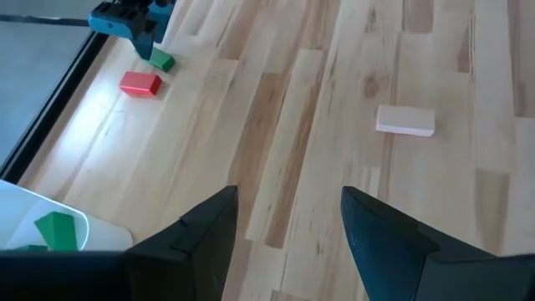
Compared with the spot now at the image centre, does the natural wood block at (x=407, y=120) slip out of the picture later or earlier when the camera turns right? later
Looking from the camera, on which side of the red block at (x=140, y=84) would you fail to find the natural wood block at (x=407, y=120), left or right? left
The red block at (x=140, y=84) is not as close as the green block at (x=54, y=225) to which side edge of the photo, right or left? left
Which border of the image, right or left, is nearer to the white bin at (x=25, y=206)? left
Does a band rising from the image's bottom edge touch the red block at (x=140, y=84) before it touches the green block at (x=54, y=225)? no
